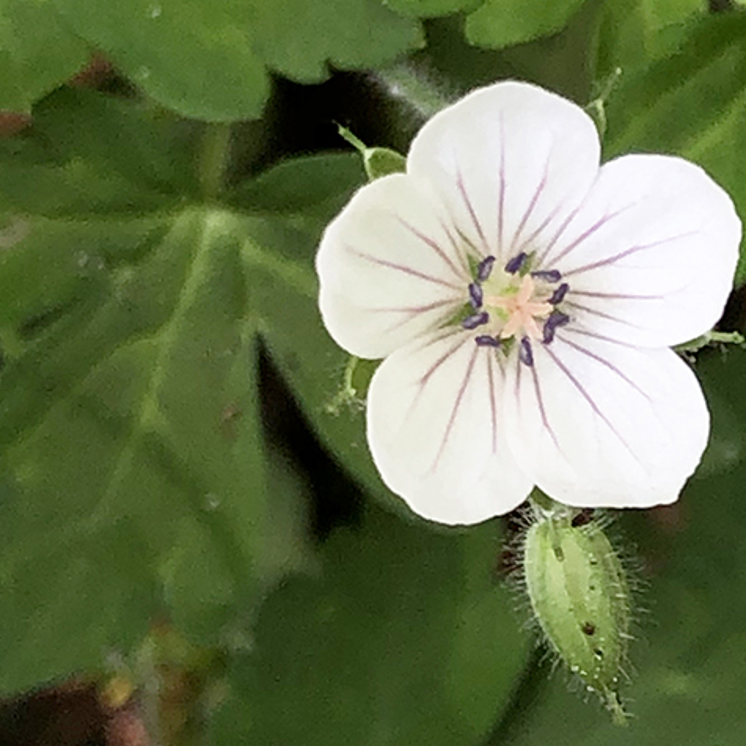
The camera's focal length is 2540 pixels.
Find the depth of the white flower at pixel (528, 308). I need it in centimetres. about 9.6cm
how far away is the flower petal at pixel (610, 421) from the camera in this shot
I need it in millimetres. about 93mm
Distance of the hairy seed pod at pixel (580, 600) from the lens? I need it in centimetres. about 9.3cm
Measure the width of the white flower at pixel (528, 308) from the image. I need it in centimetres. about 1.5cm
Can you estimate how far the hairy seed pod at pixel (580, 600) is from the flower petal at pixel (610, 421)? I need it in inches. about 0.3in
